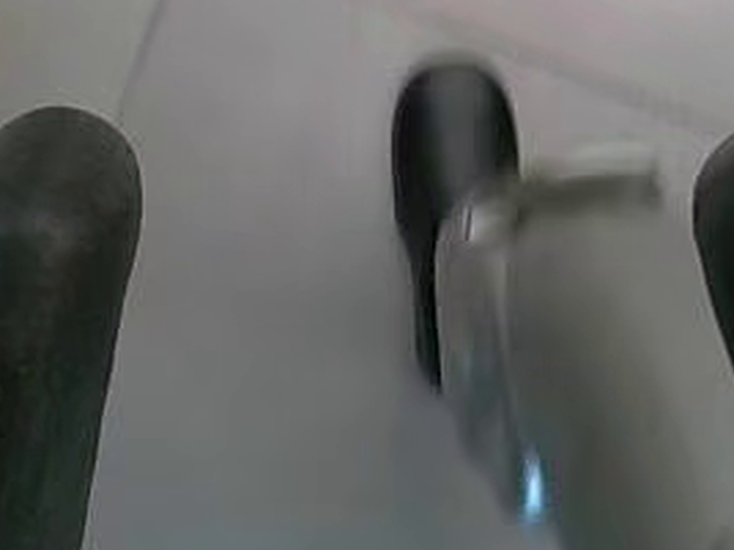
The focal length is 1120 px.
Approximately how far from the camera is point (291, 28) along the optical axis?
2.058 feet

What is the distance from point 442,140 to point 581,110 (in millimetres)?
85

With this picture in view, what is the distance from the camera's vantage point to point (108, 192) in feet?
0.300

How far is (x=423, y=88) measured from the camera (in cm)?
61.9

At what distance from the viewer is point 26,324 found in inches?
2.75

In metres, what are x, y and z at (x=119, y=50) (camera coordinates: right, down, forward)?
(-0.144, -0.130, 0.635)

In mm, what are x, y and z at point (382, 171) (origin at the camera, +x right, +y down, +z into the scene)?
(9, -61, 647)

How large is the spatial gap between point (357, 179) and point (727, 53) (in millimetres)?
221

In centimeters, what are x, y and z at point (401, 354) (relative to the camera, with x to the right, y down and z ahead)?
(2.0, 4.5, 67.2)

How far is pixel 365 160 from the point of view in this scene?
0.646 meters

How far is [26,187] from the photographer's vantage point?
84mm

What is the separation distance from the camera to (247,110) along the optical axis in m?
0.641

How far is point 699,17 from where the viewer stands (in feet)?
2.015

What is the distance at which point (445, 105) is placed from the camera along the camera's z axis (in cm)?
61.3
